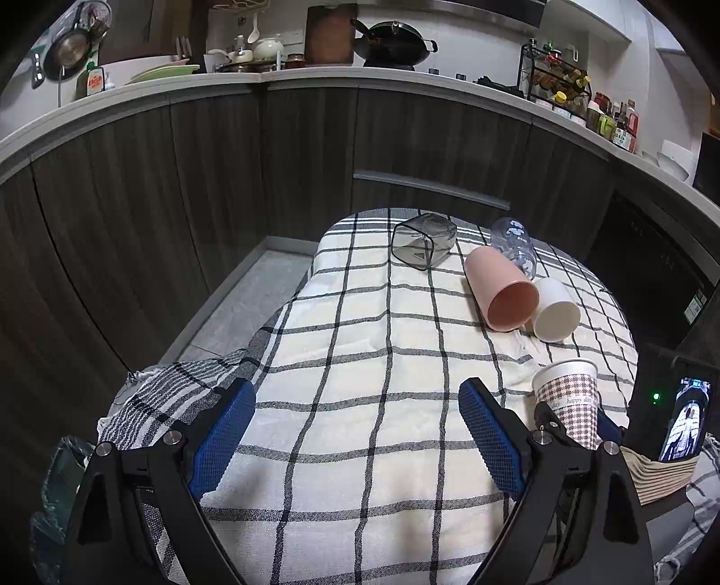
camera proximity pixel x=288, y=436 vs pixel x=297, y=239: Pixel x=288, y=436.
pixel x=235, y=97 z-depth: 64.9 centimetres.
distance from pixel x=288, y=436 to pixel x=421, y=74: 95.6 centimetres.
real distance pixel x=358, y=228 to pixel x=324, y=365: 28.5 centimetres.
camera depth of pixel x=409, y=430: 21.3 centimetres.
